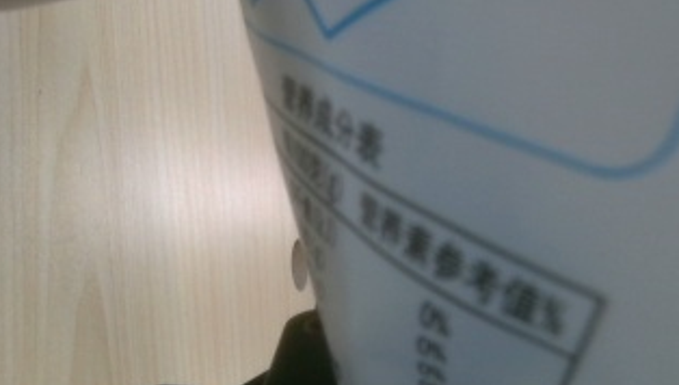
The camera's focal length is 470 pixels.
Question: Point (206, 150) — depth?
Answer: 30.0 cm.

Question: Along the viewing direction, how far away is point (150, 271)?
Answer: 24.1 cm.

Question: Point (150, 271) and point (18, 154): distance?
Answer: 8.9 cm.

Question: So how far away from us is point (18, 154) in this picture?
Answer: 17.1 cm.

